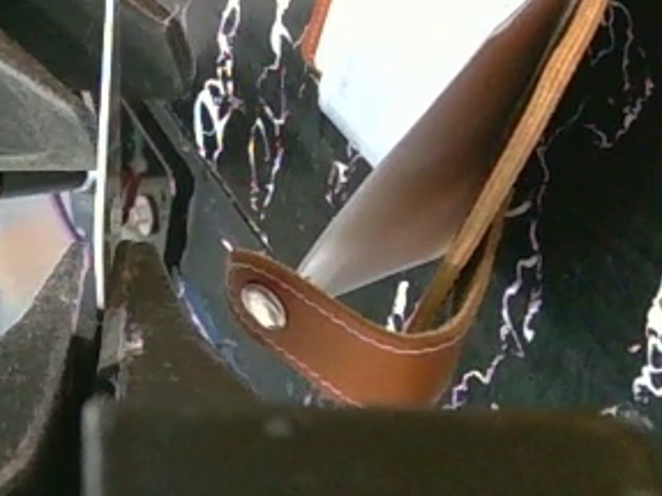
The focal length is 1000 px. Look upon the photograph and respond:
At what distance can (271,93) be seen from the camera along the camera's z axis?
13.69 inches

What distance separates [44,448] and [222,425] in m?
0.041

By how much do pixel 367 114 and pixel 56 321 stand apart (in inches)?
7.57

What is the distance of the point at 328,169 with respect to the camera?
32.4cm

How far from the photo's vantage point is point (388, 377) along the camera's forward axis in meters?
0.170

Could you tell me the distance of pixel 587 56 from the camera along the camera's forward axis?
22.4cm

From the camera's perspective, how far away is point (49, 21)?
195 mm

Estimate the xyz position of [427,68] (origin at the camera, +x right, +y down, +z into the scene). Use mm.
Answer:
(24, -46, 256)

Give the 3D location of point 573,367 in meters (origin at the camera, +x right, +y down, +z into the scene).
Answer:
(0.054, 0.027, 0.246)

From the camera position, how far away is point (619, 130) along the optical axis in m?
0.221

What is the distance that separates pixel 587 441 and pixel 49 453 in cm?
4.5

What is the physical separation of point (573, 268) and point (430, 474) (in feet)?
0.693

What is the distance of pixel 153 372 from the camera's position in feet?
0.301

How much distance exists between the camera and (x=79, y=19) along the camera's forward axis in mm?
190

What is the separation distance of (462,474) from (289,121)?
1.018ft

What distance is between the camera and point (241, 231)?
38.9cm

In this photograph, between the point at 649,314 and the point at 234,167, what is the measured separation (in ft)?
0.641

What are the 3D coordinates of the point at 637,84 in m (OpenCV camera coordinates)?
(0.061, -0.034, 0.214)
